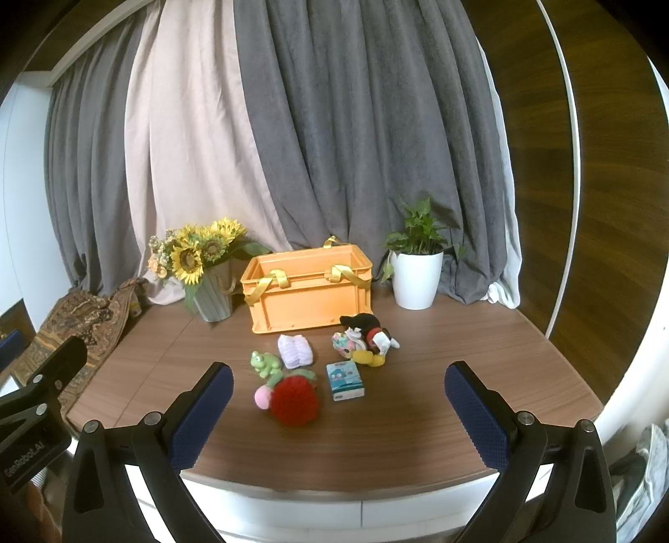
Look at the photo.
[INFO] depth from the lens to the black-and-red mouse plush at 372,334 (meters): 0.472
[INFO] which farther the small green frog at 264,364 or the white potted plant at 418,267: white potted plant
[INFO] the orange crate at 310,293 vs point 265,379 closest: point 265,379
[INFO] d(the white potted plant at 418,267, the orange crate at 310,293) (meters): 0.258
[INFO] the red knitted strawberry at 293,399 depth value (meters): 0.348
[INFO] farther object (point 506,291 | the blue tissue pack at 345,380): point 506,291
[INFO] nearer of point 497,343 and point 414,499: point 414,499
